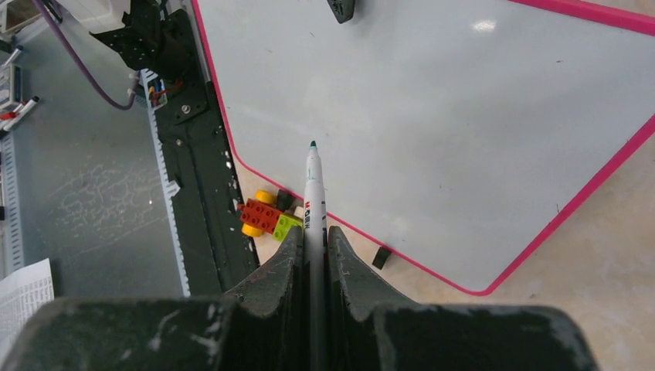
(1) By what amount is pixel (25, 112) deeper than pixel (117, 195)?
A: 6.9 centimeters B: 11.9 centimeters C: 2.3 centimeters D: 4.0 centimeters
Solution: B
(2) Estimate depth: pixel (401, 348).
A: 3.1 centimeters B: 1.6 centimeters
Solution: A
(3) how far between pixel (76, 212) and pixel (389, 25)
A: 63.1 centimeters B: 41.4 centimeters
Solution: A
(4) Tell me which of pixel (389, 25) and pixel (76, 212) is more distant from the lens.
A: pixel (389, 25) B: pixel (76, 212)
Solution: B
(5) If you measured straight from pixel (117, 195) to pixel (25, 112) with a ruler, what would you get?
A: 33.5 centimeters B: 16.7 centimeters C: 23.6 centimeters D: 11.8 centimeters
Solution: A
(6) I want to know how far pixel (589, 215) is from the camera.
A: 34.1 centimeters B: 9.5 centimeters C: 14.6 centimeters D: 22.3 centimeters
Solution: A
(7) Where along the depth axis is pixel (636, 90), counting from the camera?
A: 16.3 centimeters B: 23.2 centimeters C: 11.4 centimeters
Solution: A
